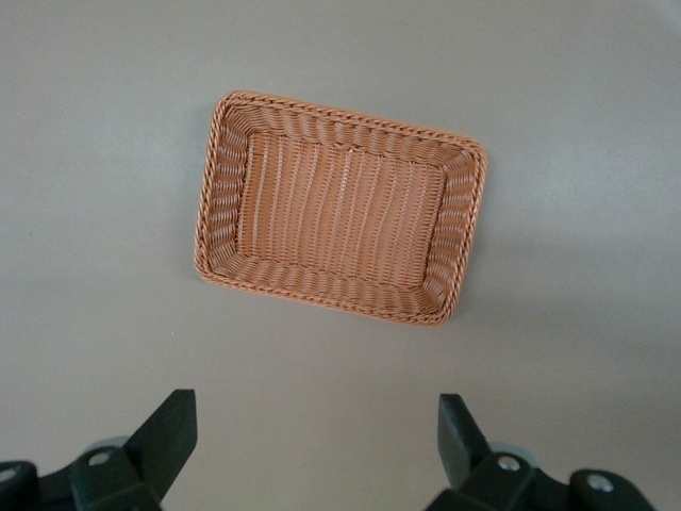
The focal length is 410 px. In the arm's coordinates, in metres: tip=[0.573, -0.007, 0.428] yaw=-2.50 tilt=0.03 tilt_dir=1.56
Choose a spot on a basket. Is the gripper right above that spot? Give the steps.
Basket: pixel (336, 208)
Going straight down, the gripper lands at: (342, 270)
Gap right in the picture ~ -0.006 m
Gap up in the picture ~ 0.088 m
Picture right, in the arm's axes = (cos(yaw), sin(yaw)) = (cos(-2.50), sin(-2.50)) = (-0.801, -0.598)
Picture up, in the arm's axes = (-sin(yaw), cos(yaw)) = (0.598, -0.801)
Move = gap right * picture right + gap up * picture up = -0.006 * (-0.801, -0.598) + 0.088 * (0.598, -0.801) = (0.057, -0.067) m
Target = tip + move = (0.573, -0.007) + (0.057, -0.067) = (0.630, -0.074) m
Distance to move = sqrt(0.057**2 + (-0.067)**2) = 0.088 m
Lined up (within 0.02 m)? 0.088 >= 0.02, so no
